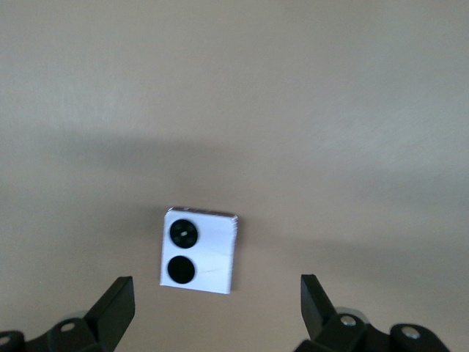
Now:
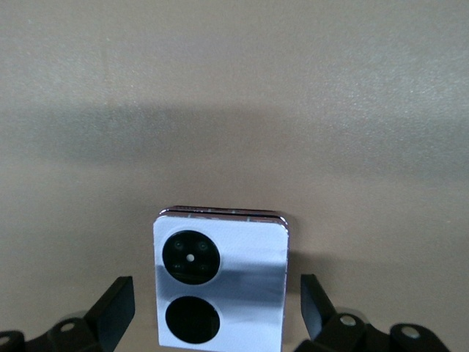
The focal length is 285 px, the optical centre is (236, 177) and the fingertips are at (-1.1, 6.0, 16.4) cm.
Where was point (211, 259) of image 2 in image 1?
[194, 235]
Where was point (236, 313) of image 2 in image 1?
[205, 266]
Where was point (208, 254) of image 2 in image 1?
[193, 233]
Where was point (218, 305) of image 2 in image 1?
[196, 261]
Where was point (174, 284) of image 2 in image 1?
[173, 248]
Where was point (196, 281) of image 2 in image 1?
[185, 247]
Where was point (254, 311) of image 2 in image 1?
[215, 265]
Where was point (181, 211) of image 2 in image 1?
[181, 208]
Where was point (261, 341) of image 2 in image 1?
[217, 283]
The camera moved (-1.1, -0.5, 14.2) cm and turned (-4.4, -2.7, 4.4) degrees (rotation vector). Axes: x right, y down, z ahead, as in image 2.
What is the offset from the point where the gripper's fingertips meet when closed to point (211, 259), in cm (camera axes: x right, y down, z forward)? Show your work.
Same point in image 1: (194, 235)
Lens distortion: small
Corrected for the turn = (194, 235) rotated by (4.4, 2.7, -4.4) degrees = (212, 215)
Shift in y = 215 − 259 = -44 px
Pixels from centre = 215 − 177 = 38 px
Depth = (focal length × move down − pixels from centre × move ahead) ÷ shift = (285 × (-0.5) − 38 × 14.2) ÷ (-44) = (-142.5 − 539.6) ÷ (-44) = -682.1 ÷ (-44) = 15.5 cm
Right of the camera = (x − centre x) × depth ÷ focal length = (211 − 236) × 15.5 ÷ 285 = -1.4 cm
Down from the camera = (y − centre y) × depth ÷ focal length = (259 − 177) × 15.5 ÷ 285 = 4.5 cm
Offset = (right, down, depth) − fingertips = (-1.4, 4.5, 15.5) − (-1.1, 6.0, 16.4) = (-0.3, -1.5, -0.9) cm
Between the fingers? maybe
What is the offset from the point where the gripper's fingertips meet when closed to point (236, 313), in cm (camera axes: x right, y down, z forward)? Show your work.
Same point in image 1: (205, 266)
Lens distortion: small
Corrected for the turn = (205, 266) rotated by (4.4, 2.7, -4.4) degrees = (225, 244)
Shift in y = 244 − 313 = -69 px
Pixels from centre = 244 − 177 = 67 px
Depth = (focal length × move down − pixels from centre × move ahead) ÷ shift = (285 × (-0.5) − 67 × 14.2) ÷ (-69) = (-142.5 − 951.4) ÷ (-69) = -1093.9 ÷ (-69) = 15.9 cm
Right of the camera = (x − centre x) × depth ÷ focal length = (236 − 236) × 15.9 ÷ 285 = 0.0 cm
Down from the camera = (y − centre y) × depth ÷ focal length = (313 − 177) × 15.9 ÷ 285 = 7.6 cm
Offset = (right, down, depth) − fingertips = (0.0, 7.6, 15.9) − (-1.1, 6.0, 16.4) = (1.1, 1.6, -0.5) cm
Between the fingers? maybe
